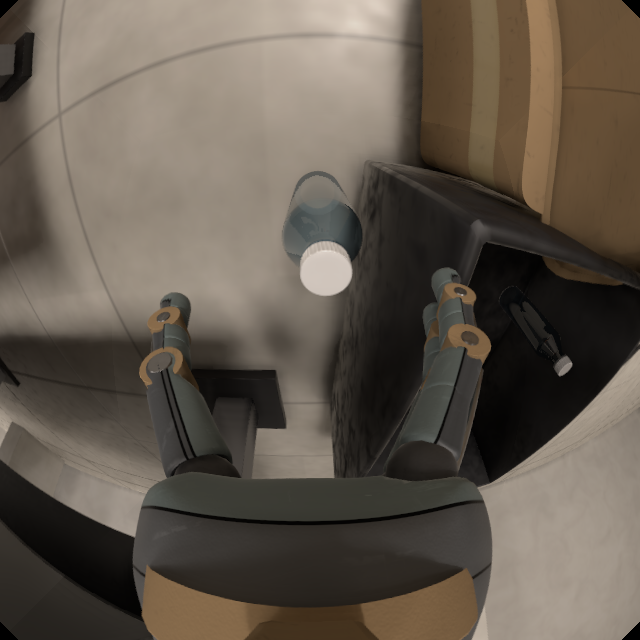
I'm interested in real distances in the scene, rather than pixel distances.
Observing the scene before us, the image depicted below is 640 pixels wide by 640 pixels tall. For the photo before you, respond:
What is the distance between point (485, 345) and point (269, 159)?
1.245 feet

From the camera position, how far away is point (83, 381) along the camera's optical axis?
676mm

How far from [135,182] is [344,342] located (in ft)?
1.581

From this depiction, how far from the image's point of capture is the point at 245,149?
0.321 metres

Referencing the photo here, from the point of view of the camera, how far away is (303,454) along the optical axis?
957 millimetres

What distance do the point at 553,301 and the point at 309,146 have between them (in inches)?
21.16

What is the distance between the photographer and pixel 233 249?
424mm

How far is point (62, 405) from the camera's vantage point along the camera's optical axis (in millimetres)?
824

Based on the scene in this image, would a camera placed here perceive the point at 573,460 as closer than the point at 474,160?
No

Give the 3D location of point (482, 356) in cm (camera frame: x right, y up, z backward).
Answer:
(4.6, -1.0, -6.6)

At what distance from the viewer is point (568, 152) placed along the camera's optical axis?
107mm

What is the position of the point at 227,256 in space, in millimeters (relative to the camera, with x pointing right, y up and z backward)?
(-160, 110, -431)

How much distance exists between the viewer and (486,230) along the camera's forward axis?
0.353ft

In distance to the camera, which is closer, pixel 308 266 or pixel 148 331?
pixel 308 266

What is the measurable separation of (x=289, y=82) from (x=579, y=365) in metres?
0.663

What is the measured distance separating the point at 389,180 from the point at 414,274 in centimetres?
11.5

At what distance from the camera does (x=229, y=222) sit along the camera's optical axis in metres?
0.393

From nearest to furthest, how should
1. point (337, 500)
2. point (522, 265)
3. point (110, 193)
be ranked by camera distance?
point (337, 500) < point (110, 193) < point (522, 265)

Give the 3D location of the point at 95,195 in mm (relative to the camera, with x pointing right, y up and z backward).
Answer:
(-413, 229, -325)

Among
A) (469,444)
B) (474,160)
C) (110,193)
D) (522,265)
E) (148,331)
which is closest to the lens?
(474,160)

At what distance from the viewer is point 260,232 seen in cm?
40.8

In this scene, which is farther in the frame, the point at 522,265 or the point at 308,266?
the point at 522,265

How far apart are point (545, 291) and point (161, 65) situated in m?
0.804
